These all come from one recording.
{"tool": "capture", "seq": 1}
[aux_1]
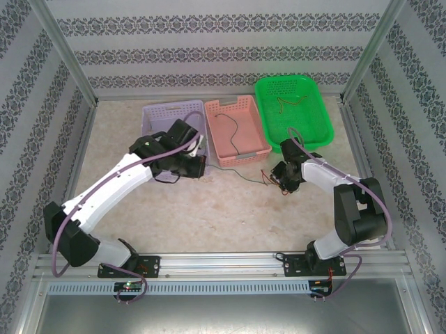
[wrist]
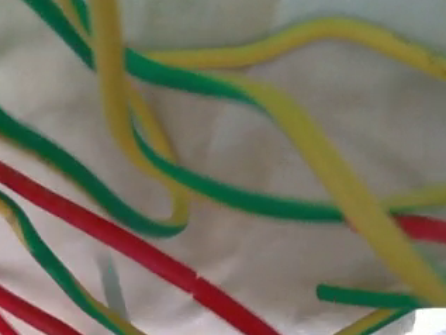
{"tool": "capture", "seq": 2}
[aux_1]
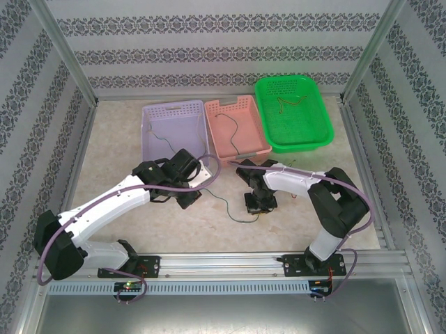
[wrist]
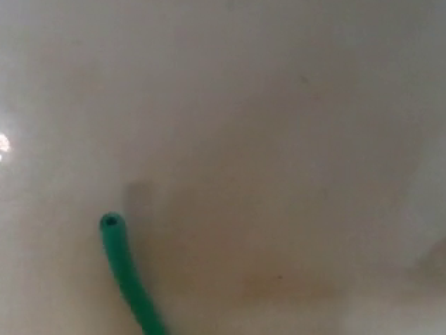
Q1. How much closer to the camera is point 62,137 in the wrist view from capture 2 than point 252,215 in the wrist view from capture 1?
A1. 0.033 m

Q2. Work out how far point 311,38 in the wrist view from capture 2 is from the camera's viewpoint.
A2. 0.061 m

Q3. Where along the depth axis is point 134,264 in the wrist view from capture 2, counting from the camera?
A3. 0.074 m

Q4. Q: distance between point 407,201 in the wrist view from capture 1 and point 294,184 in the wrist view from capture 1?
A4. 0.018 m

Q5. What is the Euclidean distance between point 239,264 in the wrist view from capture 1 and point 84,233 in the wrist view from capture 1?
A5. 0.032 m

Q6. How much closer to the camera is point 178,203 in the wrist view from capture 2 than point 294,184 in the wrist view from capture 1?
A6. 0.025 m

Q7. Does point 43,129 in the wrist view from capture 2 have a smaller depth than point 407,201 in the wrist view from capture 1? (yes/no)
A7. yes

